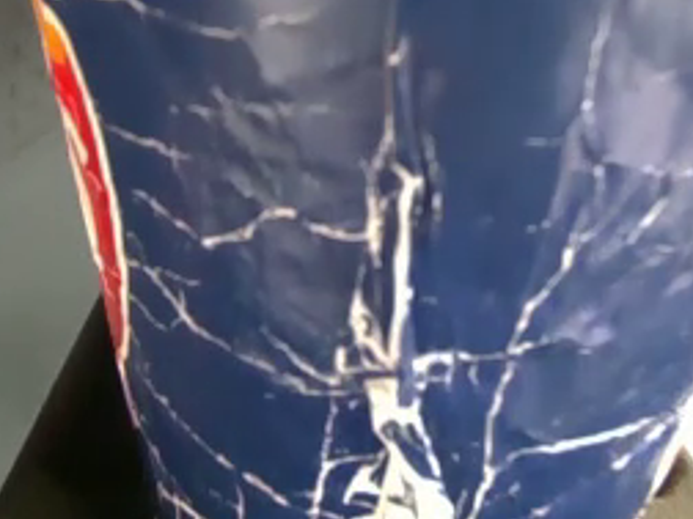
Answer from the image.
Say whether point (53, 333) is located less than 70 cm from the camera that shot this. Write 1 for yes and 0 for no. 1
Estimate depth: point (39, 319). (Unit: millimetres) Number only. 445
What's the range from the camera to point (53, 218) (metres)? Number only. 0.513
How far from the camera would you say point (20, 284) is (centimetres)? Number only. 46.0
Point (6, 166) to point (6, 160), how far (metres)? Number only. 0.009
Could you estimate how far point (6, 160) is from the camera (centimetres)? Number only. 54.3
